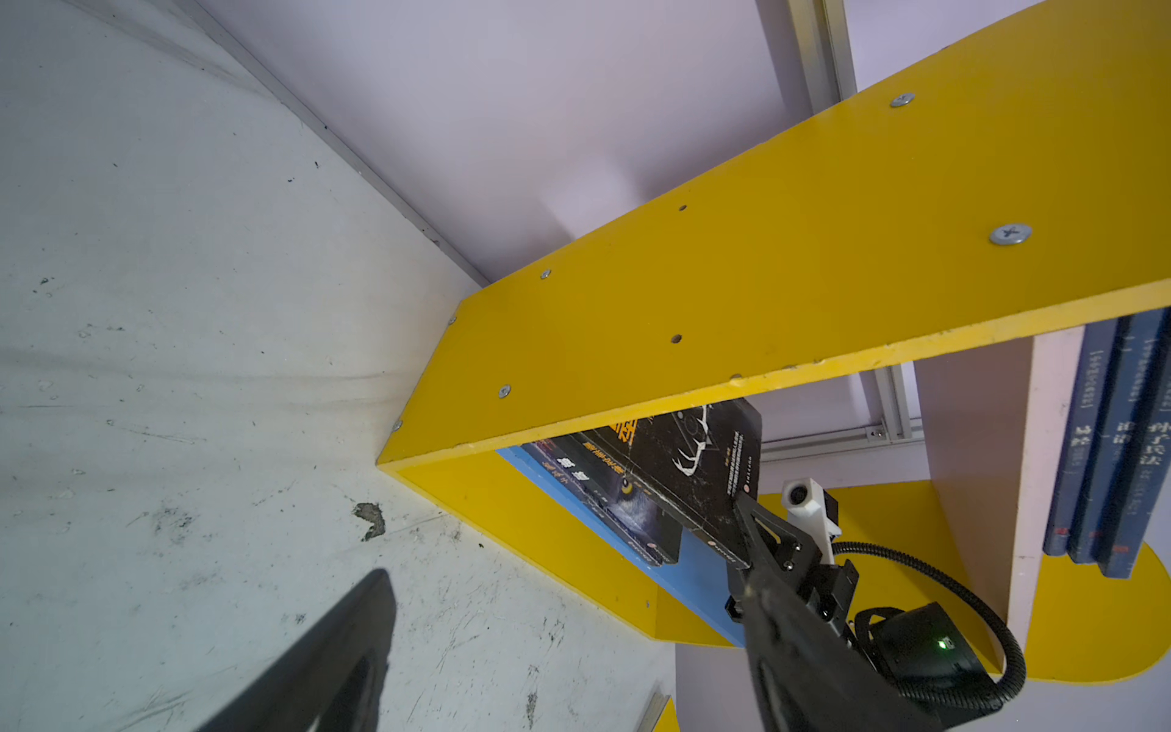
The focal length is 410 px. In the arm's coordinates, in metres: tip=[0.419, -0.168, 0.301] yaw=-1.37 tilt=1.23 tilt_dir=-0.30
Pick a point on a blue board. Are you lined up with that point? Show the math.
Blue board: pixel (693, 581)
Where the gripper would land if lowered vertically: (176, 607)
Gap right in the picture ~ 0.414 m
Gap up in the picture ~ 0.020 m
Picture right, in the arm's axes = (cos(yaw), sin(yaw)) = (cos(-1.37), sin(-1.37)) = (0.199, -0.980)
Picture up, in the arm's axes = (-sin(yaw), cos(yaw)) = (0.980, 0.199)
Move = gap right * picture right + gap up * picture up = 0.414 * (0.199, -0.980) + 0.020 * (0.980, 0.199) = (0.102, -0.402) m
New position = tip + move = (0.419, -0.168) + (0.102, -0.402) = (0.521, -0.570) m
Length of the move = sqrt(0.102**2 + (-0.402)**2) = 0.415 m
Lined up (within 0.02 m)? 0.415 >= 0.02, so no
